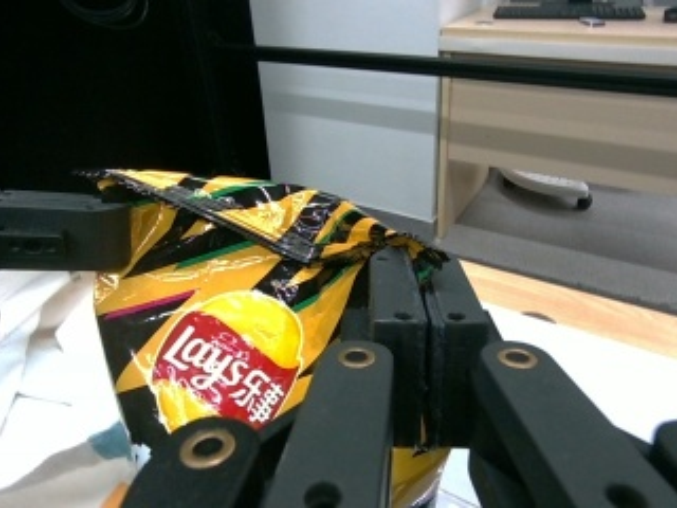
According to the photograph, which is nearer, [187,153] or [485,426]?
[485,426]

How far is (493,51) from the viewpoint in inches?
49.76

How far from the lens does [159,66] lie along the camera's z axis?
1.528m

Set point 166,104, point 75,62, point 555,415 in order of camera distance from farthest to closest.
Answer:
point 166,104 > point 75,62 > point 555,415

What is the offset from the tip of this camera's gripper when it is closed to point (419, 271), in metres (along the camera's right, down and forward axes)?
(0.004, -0.002, 0.005)

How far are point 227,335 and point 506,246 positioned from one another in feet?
5.325

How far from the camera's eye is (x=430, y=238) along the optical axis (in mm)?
1715

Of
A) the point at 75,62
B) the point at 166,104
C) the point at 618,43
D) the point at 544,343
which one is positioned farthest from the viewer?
the point at 166,104

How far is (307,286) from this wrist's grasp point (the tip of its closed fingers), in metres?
0.058

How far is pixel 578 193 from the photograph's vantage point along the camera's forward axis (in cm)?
178.4

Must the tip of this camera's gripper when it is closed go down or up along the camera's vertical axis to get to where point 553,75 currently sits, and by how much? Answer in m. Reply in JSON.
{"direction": "up", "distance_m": 0.402}

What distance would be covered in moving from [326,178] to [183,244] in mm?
1697

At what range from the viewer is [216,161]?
5.582 feet

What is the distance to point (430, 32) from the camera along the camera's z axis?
1.330 meters

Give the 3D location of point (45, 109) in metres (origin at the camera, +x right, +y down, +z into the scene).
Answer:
(-0.820, -0.408, 1.347)

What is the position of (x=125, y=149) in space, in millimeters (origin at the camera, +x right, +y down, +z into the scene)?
(-687, -341, 1543)

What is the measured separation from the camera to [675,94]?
87.2 centimetres

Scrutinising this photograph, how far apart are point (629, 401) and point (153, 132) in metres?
1.585

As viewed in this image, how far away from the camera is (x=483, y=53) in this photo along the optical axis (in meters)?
1.285

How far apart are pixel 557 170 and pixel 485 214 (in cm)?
47.7

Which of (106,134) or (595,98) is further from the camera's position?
(106,134)

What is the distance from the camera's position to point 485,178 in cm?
207.2

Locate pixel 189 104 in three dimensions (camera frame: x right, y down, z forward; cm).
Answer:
(-51.7, -52.2, 164.4)

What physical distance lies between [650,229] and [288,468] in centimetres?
200.7

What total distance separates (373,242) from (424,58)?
1.097 meters

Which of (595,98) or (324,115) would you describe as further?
(324,115)

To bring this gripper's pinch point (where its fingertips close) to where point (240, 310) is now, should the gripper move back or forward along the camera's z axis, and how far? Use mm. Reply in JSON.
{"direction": "forward", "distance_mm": 52}
